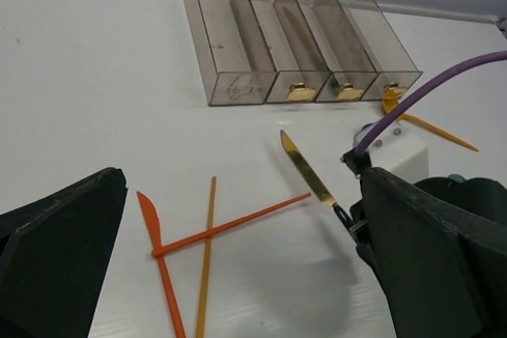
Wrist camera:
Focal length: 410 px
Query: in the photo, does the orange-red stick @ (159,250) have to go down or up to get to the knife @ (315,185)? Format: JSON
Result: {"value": "up"}
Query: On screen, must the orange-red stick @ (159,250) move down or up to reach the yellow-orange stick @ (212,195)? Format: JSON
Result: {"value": "up"}
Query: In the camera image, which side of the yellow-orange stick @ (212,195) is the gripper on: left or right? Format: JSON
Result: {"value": "right"}
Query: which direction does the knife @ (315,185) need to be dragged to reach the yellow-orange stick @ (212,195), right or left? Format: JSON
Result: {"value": "left"}
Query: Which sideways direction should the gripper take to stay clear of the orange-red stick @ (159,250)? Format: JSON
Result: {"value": "right"}
